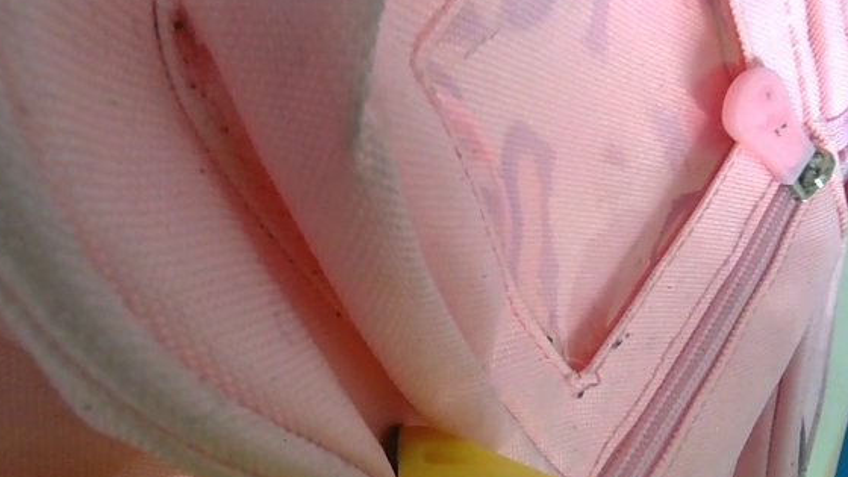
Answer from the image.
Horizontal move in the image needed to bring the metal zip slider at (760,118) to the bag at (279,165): left.
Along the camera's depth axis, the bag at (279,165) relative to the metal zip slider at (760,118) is closer.
